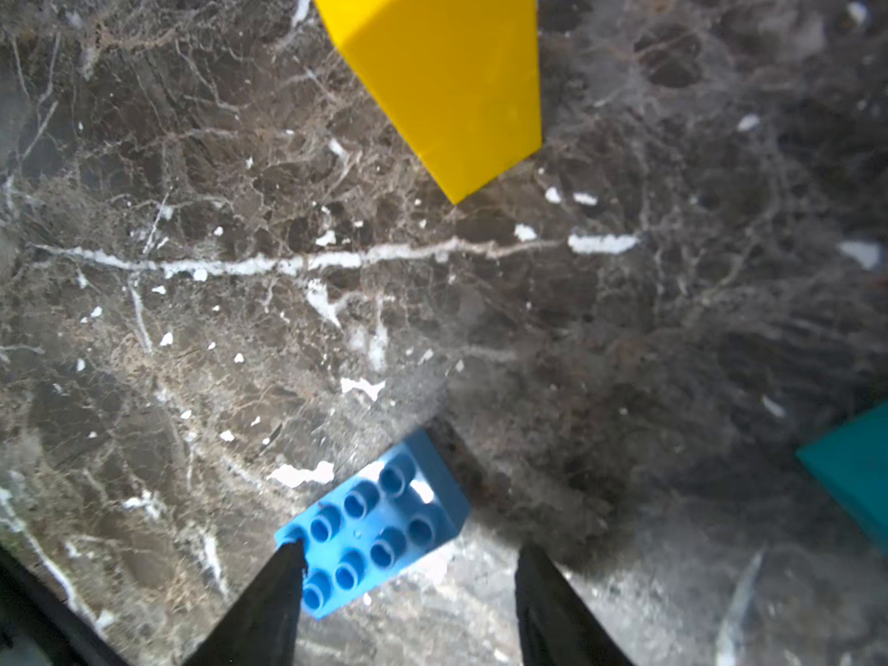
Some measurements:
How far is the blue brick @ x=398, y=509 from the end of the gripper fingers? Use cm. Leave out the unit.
2.3
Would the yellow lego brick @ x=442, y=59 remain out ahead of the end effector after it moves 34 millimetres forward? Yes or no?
No
